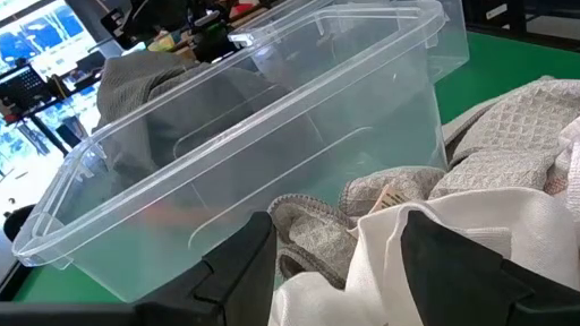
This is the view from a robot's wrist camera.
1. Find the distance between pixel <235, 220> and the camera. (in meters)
0.229 metres
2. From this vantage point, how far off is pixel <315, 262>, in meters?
0.183 metres
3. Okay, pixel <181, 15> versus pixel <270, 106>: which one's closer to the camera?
Pixel <270, 106>
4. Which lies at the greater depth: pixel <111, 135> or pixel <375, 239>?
Pixel <111, 135>
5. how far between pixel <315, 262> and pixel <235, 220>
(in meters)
0.067 metres
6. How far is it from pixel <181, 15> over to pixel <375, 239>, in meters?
0.572 metres
